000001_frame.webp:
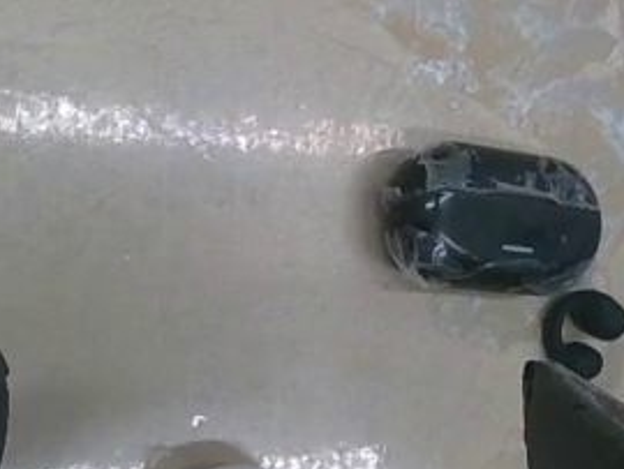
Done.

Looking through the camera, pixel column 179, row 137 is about 22.8 cm away.
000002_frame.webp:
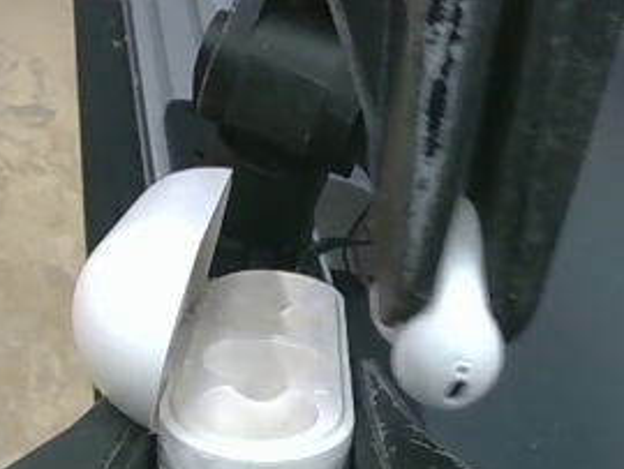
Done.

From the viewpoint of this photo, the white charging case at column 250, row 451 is 10.1 cm away.
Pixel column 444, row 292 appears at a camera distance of 10.3 cm.
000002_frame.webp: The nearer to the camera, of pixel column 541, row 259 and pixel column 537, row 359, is pixel column 541, row 259.
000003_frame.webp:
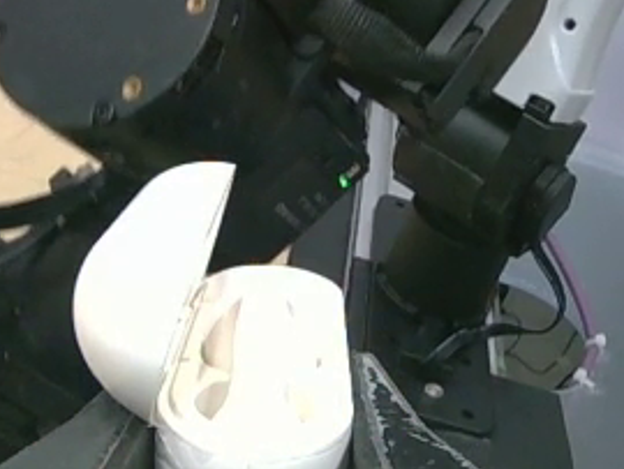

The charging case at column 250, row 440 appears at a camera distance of 10.2 cm.
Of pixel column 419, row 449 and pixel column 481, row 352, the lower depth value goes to pixel column 419, row 449.
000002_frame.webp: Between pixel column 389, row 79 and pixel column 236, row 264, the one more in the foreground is pixel column 389, row 79.
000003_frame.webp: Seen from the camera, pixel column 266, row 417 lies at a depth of 10.6 cm.
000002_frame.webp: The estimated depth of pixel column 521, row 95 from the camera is 9.7 cm.
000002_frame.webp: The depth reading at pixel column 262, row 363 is 11.4 cm.
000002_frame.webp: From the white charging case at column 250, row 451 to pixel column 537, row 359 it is 40.7 cm.
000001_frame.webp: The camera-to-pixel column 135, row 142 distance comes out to 22.3 cm.
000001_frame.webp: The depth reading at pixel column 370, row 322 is 25.1 cm.
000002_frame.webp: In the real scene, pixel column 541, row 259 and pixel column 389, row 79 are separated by 3.2 cm, point to point.
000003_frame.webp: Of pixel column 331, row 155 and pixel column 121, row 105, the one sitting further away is pixel column 331, row 155.
